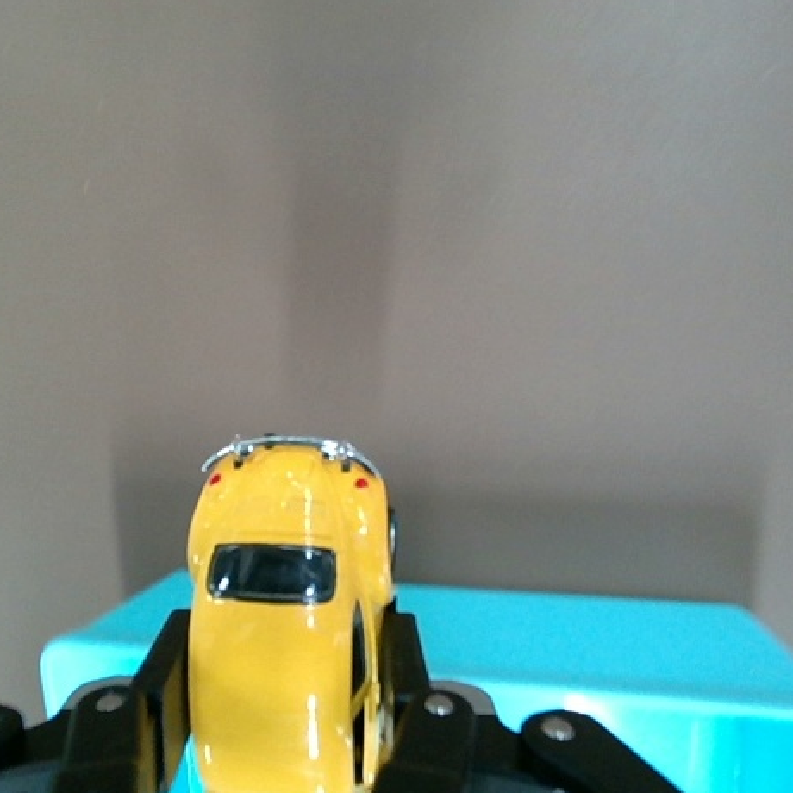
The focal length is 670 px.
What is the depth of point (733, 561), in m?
0.31
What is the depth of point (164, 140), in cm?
33.9
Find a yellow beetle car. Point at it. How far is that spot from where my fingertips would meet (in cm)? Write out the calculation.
Where the fingertips would meet: pixel (296, 650), depth ~ 16.4 cm
Yellow beetle car: pixel (292, 526), depth ~ 13.5 cm
Forward = object depth - fingertip depth = 13.5 - 16.4 = -2.9 cm
Right of the fingertips ~ 0.1 cm
Down from the fingertips ~ -3.6 cm
Distance = sqrt(forward**2 + right**2 + down**2) = sqrt((-2.9)**2 + 0.1**2 + (-3.6)**2) = 4.6 cm
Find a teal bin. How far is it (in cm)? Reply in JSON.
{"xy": [690, 681], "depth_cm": 24.1}
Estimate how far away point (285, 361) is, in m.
0.34
